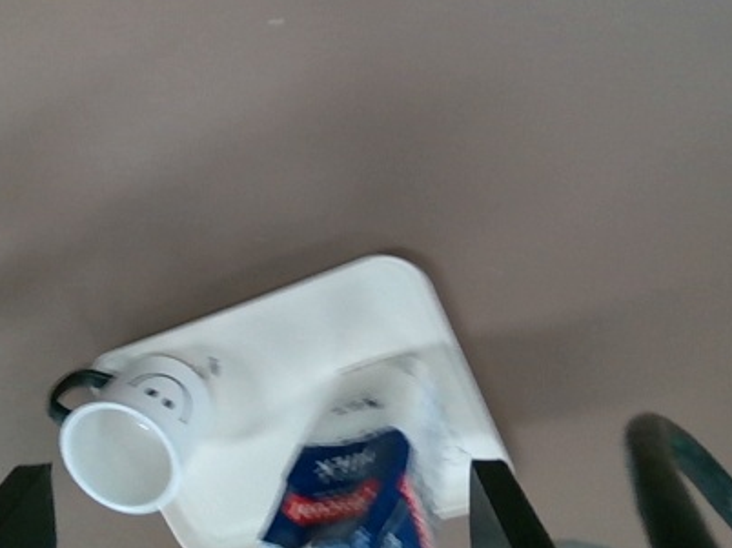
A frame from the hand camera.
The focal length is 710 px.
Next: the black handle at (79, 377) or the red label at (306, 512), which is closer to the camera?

It's the red label.

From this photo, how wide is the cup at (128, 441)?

That'd be about 111 mm.

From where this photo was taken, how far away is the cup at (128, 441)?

The cup at (128, 441) sits about 547 mm away.

